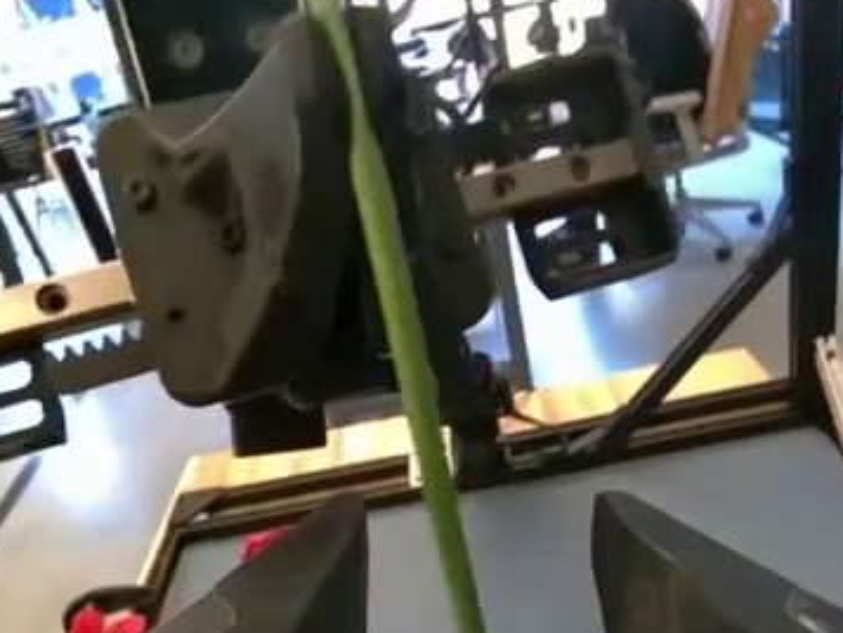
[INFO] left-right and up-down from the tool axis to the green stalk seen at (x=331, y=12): Left 2cm, up 7cm.
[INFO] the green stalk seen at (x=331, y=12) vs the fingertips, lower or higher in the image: Higher.
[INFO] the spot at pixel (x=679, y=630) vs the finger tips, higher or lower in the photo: Lower.
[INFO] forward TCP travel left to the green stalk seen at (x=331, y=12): 2cm.
